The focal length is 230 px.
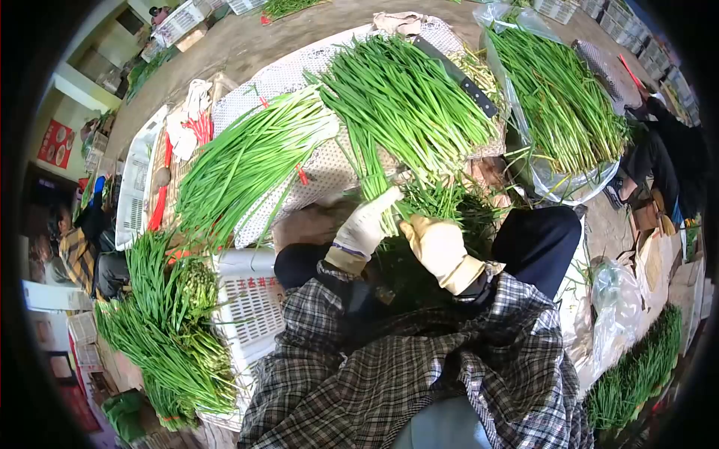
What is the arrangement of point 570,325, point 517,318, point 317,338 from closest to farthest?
point 517,318 < point 317,338 < point 570,325

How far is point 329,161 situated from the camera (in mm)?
442

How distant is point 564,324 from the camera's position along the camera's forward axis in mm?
647

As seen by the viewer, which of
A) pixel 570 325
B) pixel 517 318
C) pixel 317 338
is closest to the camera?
pixel 517 318

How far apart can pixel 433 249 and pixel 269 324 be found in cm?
54.3

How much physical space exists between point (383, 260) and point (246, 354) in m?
0.46

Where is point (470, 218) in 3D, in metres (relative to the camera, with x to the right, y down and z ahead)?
(0.298, -0.024, 0.644)

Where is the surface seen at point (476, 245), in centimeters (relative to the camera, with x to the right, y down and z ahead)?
(30.3, 5.2, 60.8)

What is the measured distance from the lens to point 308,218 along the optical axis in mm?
801

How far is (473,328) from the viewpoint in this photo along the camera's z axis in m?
0.28

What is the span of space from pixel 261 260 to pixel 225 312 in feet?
0.87

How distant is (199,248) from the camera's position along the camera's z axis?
456 millimetres

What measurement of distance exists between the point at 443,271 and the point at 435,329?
0.11m

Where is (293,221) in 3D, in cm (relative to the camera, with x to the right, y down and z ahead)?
(-26.9, -2.0, 77.2)

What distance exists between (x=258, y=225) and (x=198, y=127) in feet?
1.25

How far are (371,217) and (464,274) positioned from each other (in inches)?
6.91

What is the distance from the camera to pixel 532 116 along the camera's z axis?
0.41 m

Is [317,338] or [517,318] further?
[317,338]

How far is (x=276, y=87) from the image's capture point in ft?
1.65

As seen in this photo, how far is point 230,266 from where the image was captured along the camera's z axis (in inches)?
21.37

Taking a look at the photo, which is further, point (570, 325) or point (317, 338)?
point (570, 325)

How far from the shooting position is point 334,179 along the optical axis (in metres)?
0.44
